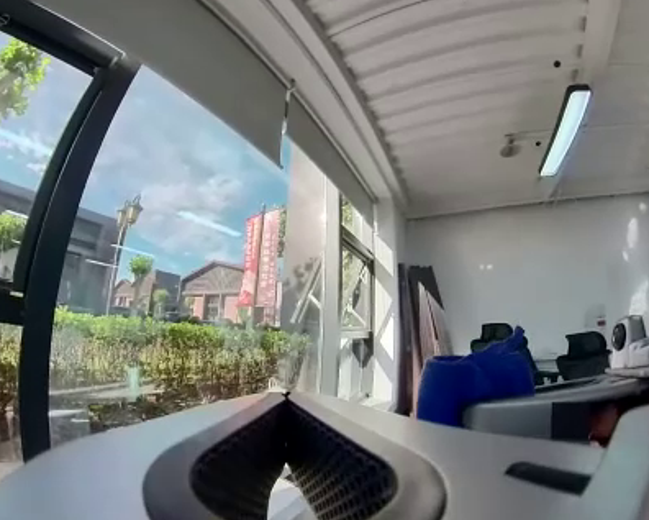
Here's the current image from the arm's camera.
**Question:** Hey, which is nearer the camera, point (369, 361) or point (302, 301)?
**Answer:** point (302, 301)

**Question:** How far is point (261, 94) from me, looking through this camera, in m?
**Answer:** 1.18 meters

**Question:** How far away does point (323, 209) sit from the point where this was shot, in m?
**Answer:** 2.06 meters

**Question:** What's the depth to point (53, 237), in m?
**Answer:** 0.40 meters

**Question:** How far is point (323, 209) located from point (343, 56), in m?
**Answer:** 1.17 meters

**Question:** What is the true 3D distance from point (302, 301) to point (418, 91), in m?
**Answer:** 1.89 meters

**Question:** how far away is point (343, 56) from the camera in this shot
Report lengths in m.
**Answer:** 1.53 meters

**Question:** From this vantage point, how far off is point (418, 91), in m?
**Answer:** 1.80 meters

